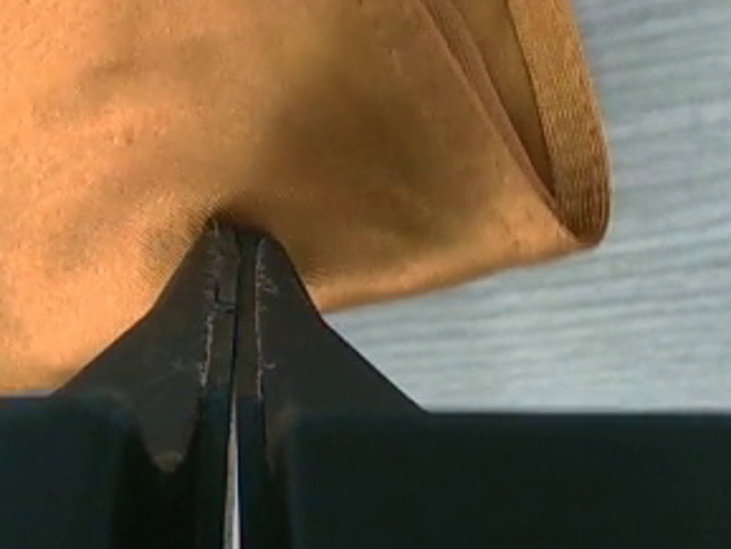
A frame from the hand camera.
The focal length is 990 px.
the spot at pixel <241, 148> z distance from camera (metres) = 0.14
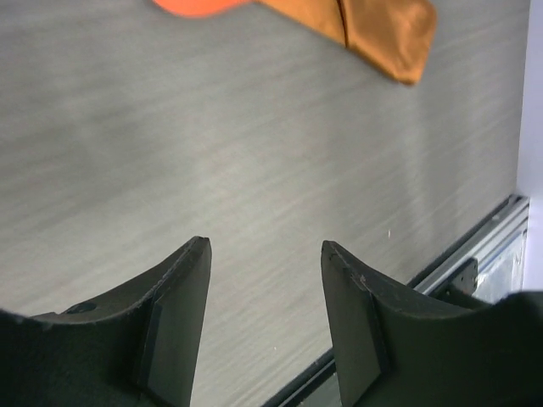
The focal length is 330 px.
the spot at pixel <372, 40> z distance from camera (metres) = 0.30
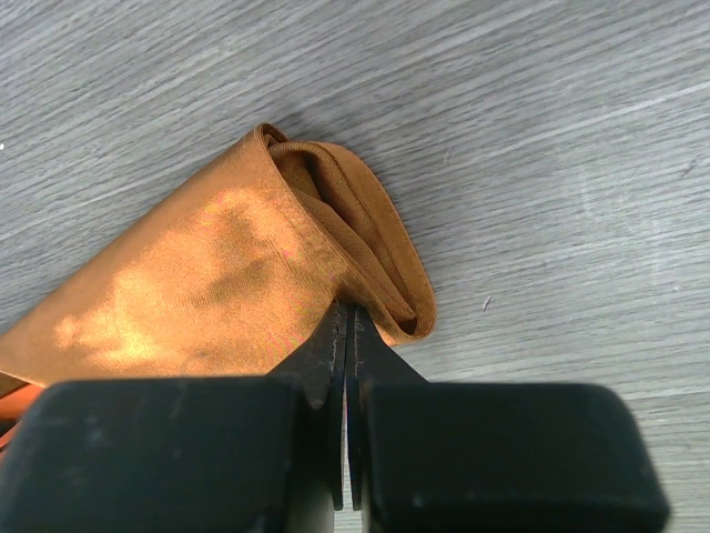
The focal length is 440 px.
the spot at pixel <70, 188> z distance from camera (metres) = 0.17
